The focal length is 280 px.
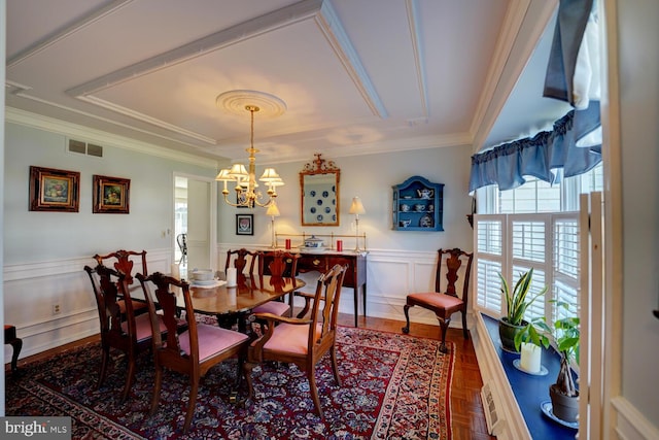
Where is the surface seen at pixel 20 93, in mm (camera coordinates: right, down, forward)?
(-2596, -1063, 2373)

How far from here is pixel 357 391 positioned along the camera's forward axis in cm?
217

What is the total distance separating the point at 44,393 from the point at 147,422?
995 millimetres

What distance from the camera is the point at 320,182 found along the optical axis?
420 cm

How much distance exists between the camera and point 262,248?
15.3 feet

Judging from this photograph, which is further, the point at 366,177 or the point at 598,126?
the point at 366,177

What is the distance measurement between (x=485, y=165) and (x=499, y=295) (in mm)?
1275

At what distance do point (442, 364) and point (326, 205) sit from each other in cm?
245

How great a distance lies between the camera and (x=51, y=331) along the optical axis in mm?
2965

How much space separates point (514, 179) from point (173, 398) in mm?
3151

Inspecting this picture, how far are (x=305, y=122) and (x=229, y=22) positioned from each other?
5.09 feet

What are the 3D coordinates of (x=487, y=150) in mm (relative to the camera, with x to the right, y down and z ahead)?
(1616, -705, 2891)

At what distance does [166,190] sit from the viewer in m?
4.10

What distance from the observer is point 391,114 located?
114 inches

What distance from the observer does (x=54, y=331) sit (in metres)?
2.98

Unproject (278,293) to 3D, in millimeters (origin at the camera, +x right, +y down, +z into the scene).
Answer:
(-428, 614, 2375)

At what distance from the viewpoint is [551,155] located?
6.02 ft

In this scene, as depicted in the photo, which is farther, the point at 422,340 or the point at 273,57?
the point at 422,340

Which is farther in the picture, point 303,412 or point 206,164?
point 206,164

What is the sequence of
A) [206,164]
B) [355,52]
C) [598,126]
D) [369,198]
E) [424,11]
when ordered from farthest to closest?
[206,164] > [369,198] > [355,52] > [424,11] > [598,126]

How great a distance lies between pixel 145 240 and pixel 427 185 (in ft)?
12.5

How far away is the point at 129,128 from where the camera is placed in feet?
10.6

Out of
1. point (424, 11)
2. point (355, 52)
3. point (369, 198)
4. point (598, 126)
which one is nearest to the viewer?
point (598, 126)
